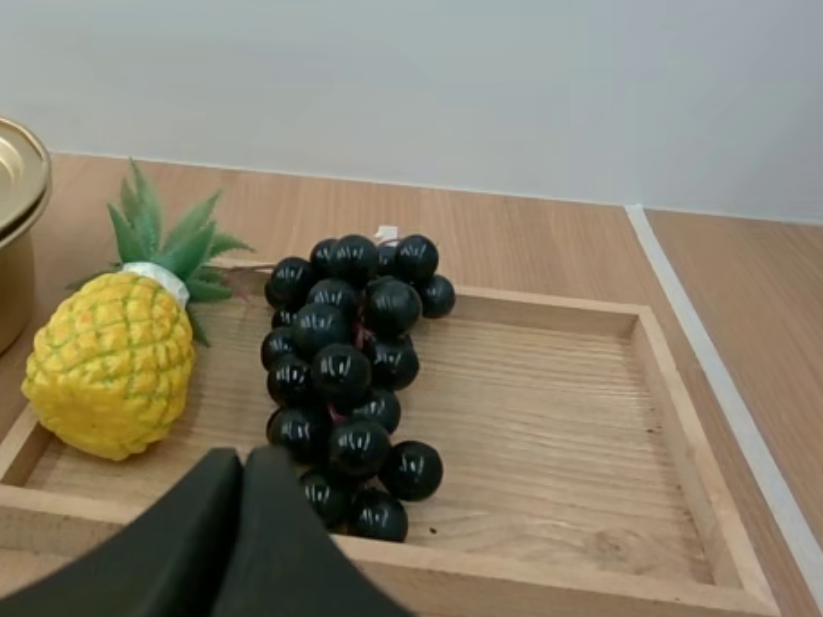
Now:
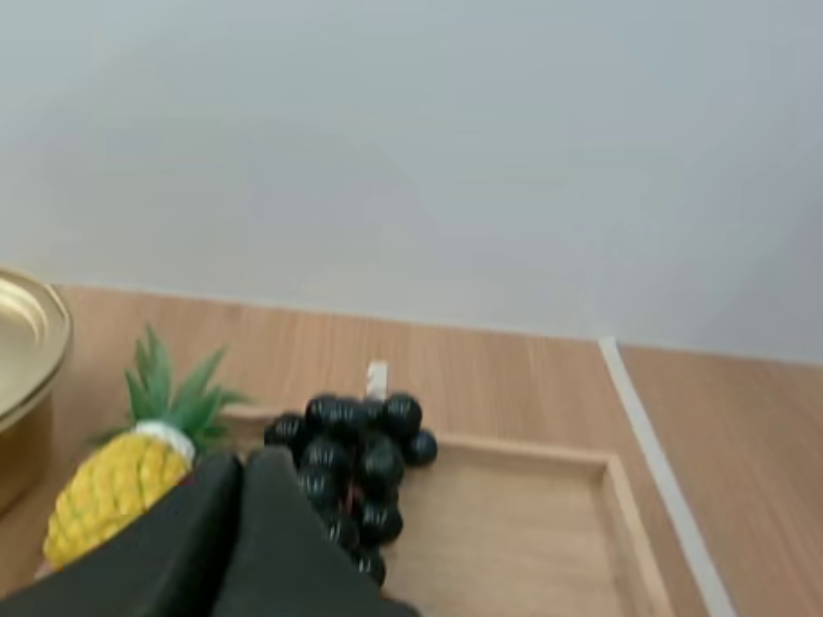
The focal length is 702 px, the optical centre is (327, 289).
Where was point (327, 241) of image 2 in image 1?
[332, 96]
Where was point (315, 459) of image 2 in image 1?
[321, 299]
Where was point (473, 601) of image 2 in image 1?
[494, 450]
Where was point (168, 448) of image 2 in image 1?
[158, 287]
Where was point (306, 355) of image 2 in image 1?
[310, 217]
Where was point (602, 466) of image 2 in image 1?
[633, 318]
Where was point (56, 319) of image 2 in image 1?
[33, 160]
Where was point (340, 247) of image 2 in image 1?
[346, 102]
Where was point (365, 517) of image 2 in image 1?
[377, 356]
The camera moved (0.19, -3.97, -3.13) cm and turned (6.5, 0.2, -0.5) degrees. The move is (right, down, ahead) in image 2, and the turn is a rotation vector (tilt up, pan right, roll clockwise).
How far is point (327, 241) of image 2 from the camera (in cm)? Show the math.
In image 1: (332, 96)
Lens distortion: small
Without the rotation = (332, 96) rotated by (-6.5, -0.2, 0.5) degrees = (331, 179)
Shift in y = 179 - 241 = -62 px
Pixels from centre = 179 - 289 = -110 px
Depth = (focal length * move down - pixels from centre * move ahead) / shift = (702 * (-3.97) - (-110) * (-3.13)) / (-62) = (-2786.94 - 344.3) / (-62) = -3131.24 / (-62) = 50.5 cm
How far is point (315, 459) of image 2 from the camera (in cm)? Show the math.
In image 1: (321, 299)
Lens distortion: small
Without the rotation = (321, 299) rotated by (-6.5, -0.2, 0.5) degrees = (318, 379)
Shift in y = 379 - 459 = -80 px
Pixels from centre = 379 - 289 = 90 px
Depth = (focal length * move down - pixels from centre * move ahead) / shift = (702 * (-3.97) - 90 * (-3.13)) / (-80) = (-2786.94 - (-281.7)) / (-80) = -2505.24 / (-80) = 31.3 cm
